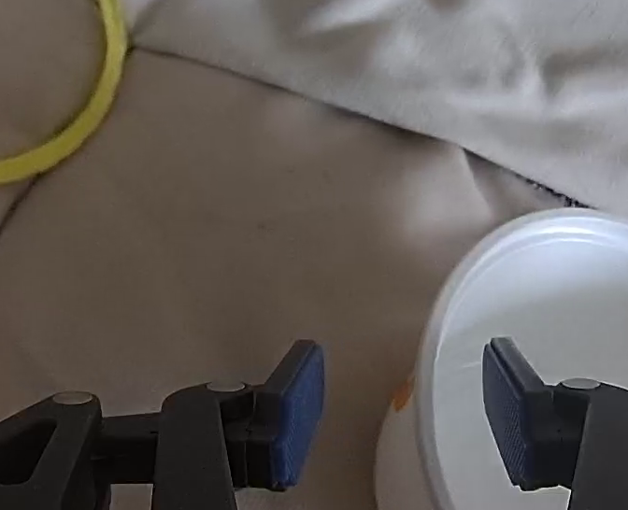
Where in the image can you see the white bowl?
(596, 363)

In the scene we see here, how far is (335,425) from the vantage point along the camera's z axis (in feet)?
0.775

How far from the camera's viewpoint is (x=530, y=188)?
0.335 meters

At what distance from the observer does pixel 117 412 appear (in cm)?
22.4

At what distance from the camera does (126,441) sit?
0.314 ft

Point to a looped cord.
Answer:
[25, 55]

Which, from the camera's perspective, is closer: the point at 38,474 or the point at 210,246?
the point at 38,474

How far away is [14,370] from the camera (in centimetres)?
22.4

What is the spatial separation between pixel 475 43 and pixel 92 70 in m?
0.189

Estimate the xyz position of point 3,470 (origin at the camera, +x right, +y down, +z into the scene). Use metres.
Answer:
(-0.042, 0.029, 0.084)

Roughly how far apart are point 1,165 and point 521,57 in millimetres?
255

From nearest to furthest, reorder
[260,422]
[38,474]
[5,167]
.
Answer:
[38,474] < [260,422] < [5,167]

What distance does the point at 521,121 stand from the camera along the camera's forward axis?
0.341 metres

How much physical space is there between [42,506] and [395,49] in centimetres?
30.5

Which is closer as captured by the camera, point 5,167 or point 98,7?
point 5,167

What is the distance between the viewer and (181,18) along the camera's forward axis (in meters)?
0.342

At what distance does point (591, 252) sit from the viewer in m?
0.198

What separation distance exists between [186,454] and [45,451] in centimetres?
1.9

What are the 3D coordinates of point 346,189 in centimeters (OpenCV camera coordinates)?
(1.4, -2.8, 29.5)
